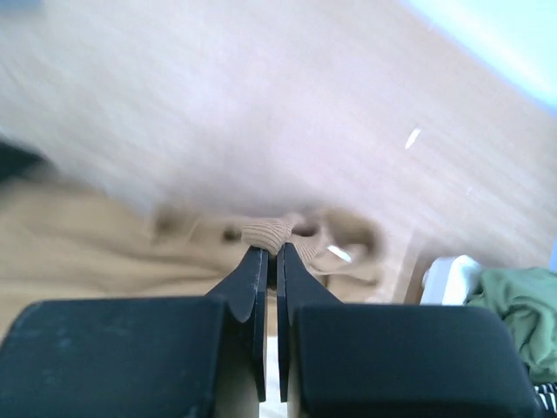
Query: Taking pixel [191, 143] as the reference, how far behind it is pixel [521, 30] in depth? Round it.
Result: 14 cm.
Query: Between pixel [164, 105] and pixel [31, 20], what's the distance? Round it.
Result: 14 cm.
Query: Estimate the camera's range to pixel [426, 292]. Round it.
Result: 39 cm.
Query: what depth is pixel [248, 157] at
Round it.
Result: 37 cm.
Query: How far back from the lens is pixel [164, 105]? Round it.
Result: 35 cm.
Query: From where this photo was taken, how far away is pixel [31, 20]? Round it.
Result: 31 cm.
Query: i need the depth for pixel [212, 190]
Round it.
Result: 36 cm.
